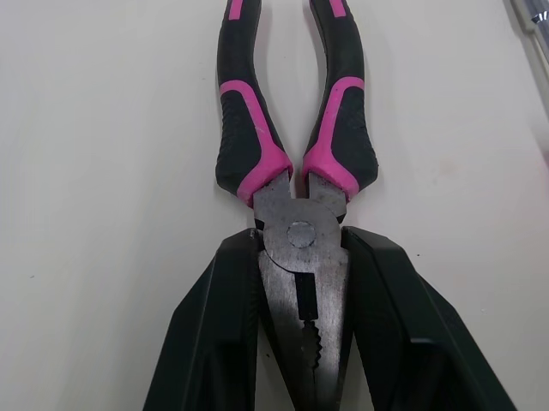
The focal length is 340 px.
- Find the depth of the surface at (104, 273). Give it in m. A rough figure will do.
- 0.10 metres
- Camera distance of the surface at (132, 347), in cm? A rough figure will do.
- 9 centimetres
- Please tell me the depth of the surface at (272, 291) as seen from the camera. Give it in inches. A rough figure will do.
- 3 inches
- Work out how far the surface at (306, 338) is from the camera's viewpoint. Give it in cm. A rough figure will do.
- 8 centimetres
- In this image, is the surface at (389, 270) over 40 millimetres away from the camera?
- yes
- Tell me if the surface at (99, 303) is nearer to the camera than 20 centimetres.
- yes
